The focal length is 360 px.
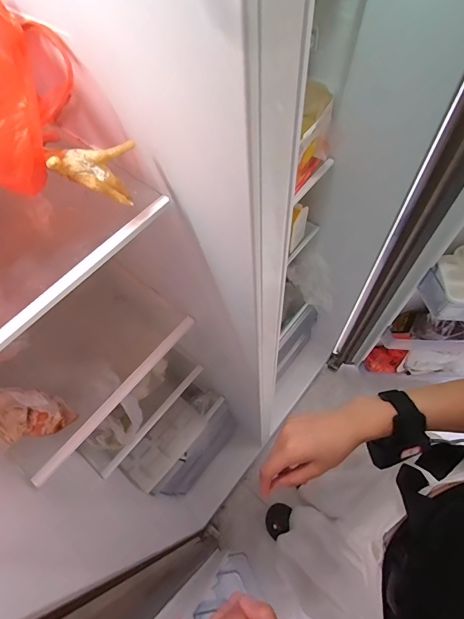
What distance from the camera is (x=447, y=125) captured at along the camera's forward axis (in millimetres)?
668

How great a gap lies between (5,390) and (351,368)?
1.249 metres

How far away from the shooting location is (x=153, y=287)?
573 mm

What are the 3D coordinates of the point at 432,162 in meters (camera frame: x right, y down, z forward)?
(0.418, -0.307, 0.748)

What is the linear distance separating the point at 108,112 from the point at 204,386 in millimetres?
820

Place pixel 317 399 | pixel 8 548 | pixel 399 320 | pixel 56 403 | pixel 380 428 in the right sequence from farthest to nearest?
pixel 317 399, pixel 399 320, pixel 56 403, pixel 380 428, pixel 8 548

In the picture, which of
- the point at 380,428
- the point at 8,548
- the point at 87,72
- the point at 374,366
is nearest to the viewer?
the point at 87,72

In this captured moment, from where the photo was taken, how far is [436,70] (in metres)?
0.720

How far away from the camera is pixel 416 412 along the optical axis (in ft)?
1.296

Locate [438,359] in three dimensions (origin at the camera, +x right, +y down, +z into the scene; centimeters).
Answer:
(70.8, 17.0, 122.8)

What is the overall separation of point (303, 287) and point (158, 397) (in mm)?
504

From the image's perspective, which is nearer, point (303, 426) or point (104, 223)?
point (104, 223)

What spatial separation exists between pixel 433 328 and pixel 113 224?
97.8 centimetres

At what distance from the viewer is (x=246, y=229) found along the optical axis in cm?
25.2

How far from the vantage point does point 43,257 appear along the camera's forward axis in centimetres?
26.2

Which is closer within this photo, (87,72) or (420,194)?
(87,72)

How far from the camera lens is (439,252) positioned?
0.970 m

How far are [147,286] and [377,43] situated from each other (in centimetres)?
82.8

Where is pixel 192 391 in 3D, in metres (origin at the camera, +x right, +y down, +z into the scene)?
(-0.109, 0.228, 0.995)

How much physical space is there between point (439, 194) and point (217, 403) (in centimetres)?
73.7

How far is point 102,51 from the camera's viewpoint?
0.706 ft

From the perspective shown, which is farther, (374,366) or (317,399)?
(317,399)

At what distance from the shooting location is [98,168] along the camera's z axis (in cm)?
23.2
